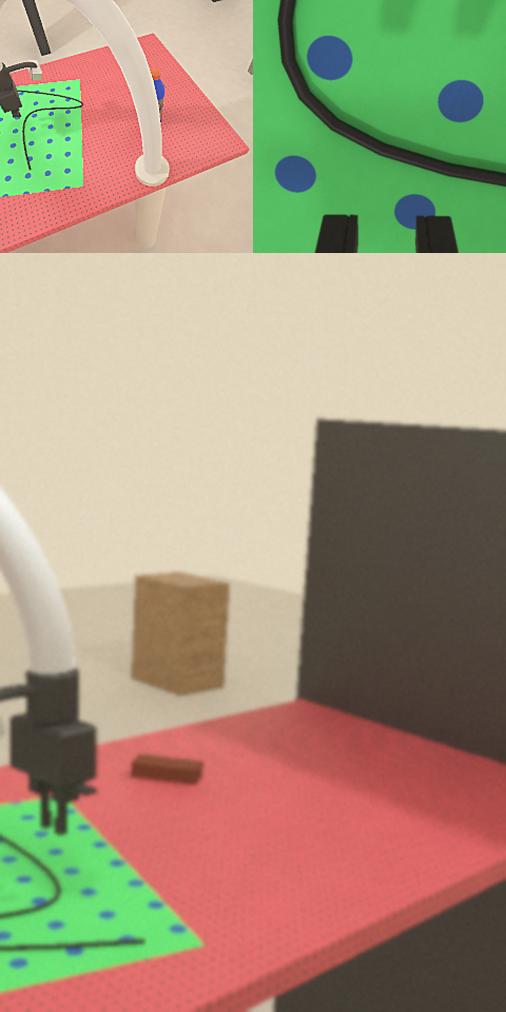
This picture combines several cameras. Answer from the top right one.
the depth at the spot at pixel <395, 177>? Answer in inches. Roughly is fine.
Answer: 8 inches.
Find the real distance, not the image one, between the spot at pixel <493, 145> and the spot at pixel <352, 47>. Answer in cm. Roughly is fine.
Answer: 7 centimetres.
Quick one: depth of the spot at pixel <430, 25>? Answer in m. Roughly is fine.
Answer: 0.17 metres.
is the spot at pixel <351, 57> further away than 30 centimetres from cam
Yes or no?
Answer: No.
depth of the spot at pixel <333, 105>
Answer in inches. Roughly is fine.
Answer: 7 inches.
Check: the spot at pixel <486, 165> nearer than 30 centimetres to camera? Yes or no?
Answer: Yes.
